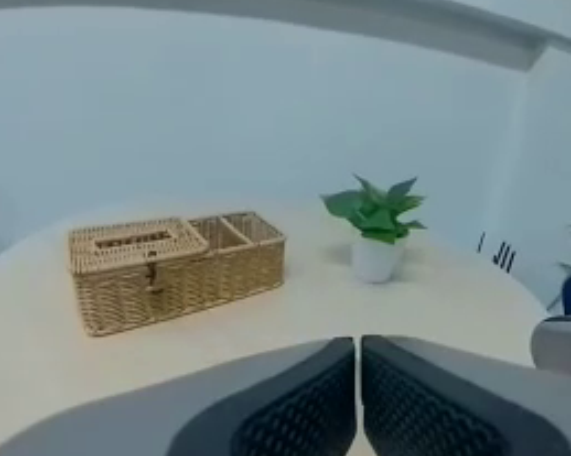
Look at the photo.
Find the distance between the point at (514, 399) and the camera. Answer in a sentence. From the viewpoint of this photo, the point at (514, 399) is 0.063 metres away.
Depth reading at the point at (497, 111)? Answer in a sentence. Along the camera's viewing axis, the point at (497, 111) is 1.147 metres out.
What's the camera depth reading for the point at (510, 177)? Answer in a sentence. The range from the camera to the point at (510, 177) is 1.233 metres.
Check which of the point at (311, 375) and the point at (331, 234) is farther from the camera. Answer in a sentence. Of the two, the point at (311, 375) and the point at (331, 234), the farther is the point at (331, 234).
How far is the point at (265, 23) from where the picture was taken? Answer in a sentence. The photo places the point at (265, 23) at a depth of 1.096 metres.
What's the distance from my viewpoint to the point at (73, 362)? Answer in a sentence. Along the camera's viewing axis, the point at (73, 362) is 0.358 metres out.
